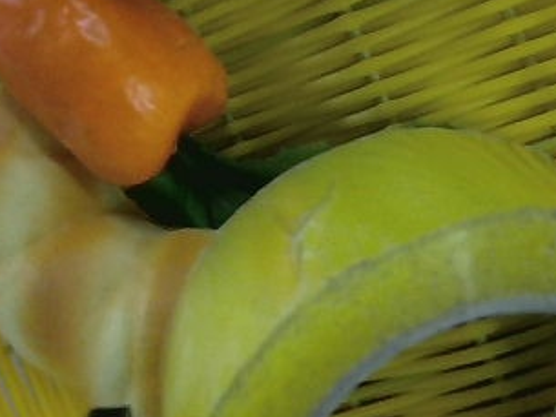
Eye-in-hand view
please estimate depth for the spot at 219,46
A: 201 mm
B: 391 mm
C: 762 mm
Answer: A
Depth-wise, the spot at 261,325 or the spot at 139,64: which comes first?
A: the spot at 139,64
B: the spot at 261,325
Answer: B
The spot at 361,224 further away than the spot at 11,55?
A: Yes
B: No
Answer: B
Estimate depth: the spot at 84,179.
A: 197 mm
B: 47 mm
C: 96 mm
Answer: A
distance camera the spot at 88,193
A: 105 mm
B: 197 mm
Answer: B
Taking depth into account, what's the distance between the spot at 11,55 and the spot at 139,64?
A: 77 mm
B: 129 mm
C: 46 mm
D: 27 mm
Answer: D
